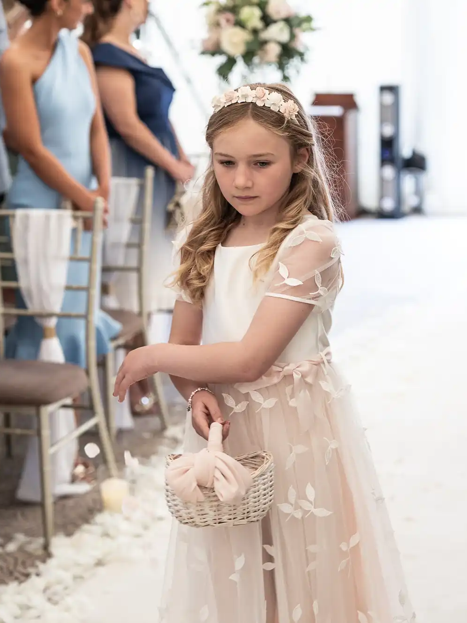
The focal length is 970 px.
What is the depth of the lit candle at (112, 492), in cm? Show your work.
Edge pixels: (115, 477), (115, 512)
Real size ≈ 10.5 cm
Size in the image = 512 − 477 = 35 px
Distance = focal length × real size / size in the image = 970 × 10.5 / 35 = 291.0 cm
